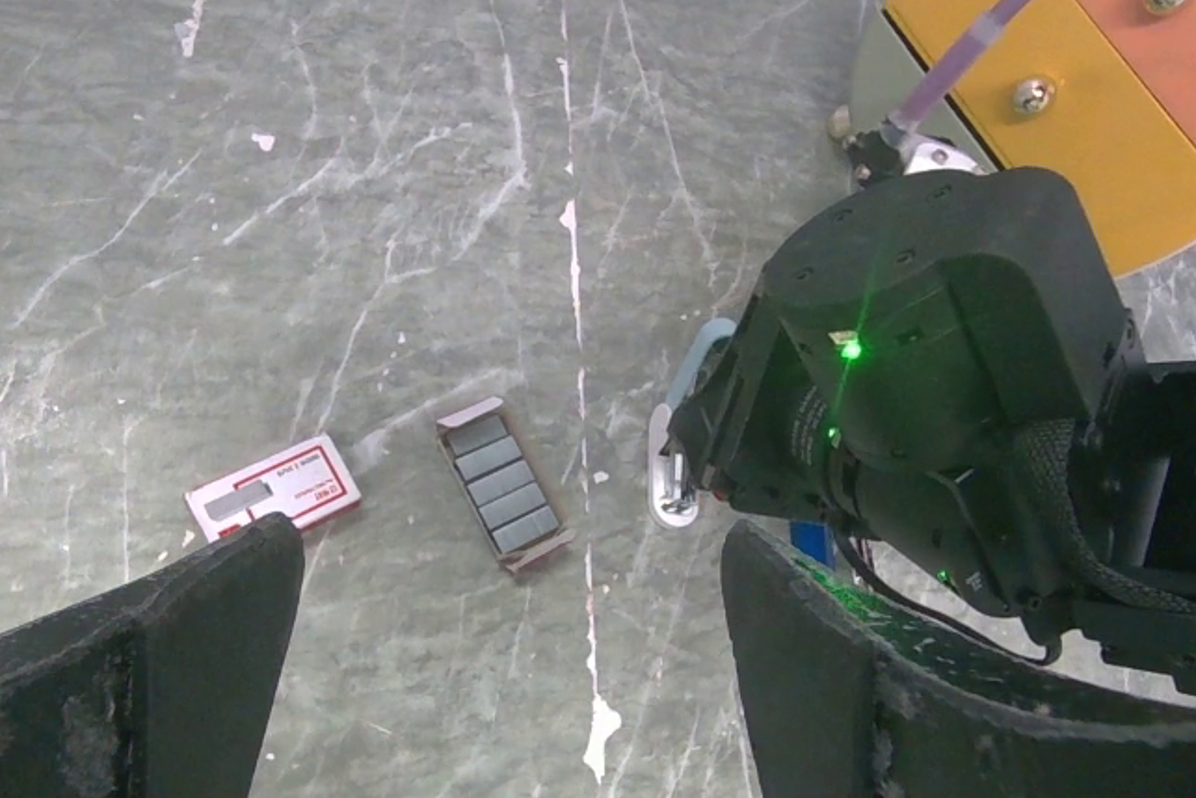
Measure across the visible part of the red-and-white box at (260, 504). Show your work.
Real span ~ 6.6 cm
Opposite edges: (203, 529), (344, 468)
Span in the image = sqrt((344 - 203)**2 + (529 - 468)**2) = 154 px
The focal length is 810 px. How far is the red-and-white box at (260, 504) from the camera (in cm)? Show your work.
Distance from the camera = focal length * real span / span in the image = 810 * 6.6 / 154 = 34.7 cm
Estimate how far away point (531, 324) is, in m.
0.453
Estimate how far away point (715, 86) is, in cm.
56.8
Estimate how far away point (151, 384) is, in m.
0.376
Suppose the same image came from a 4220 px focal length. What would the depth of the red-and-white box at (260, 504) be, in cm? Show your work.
Distance from the camera = focal length * real span / span in the image = 4220 * 6.6 / 154 = 180.9 cm
